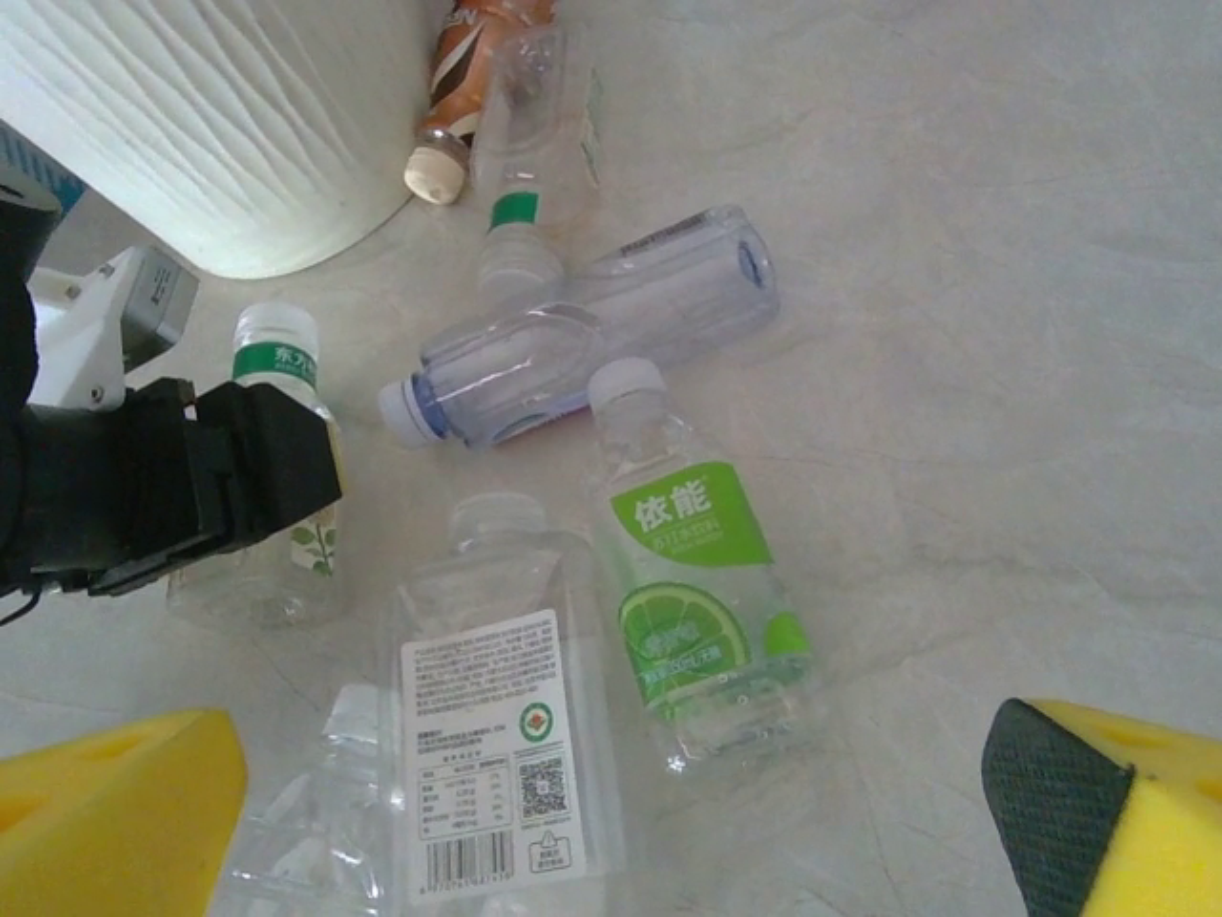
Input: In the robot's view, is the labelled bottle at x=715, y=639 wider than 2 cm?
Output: Yes
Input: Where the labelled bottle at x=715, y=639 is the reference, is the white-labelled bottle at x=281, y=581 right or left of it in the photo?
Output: left
